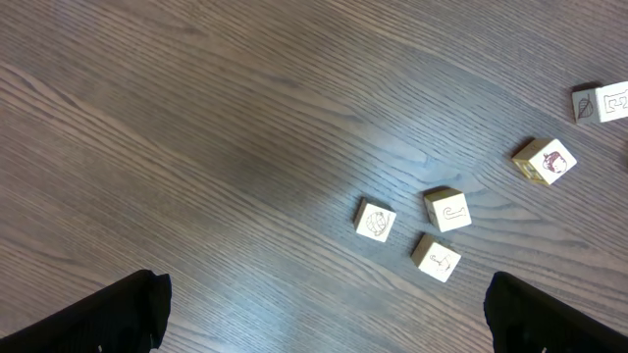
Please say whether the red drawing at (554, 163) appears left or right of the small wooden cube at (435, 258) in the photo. right
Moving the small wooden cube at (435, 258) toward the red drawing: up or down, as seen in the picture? up
